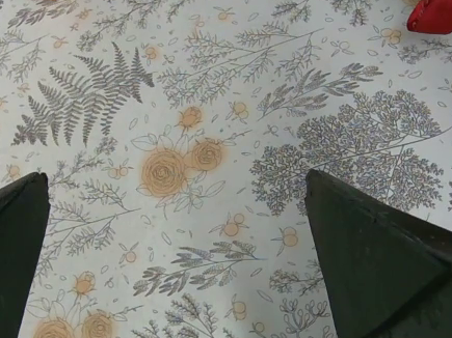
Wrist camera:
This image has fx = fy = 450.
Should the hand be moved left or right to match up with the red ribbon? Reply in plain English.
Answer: Compared with the jaws, the red ribbon is off to the right.
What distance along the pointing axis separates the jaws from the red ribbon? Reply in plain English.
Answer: The remaining forward travel before the fingers are even with the red ribbon is 18.4 cm.
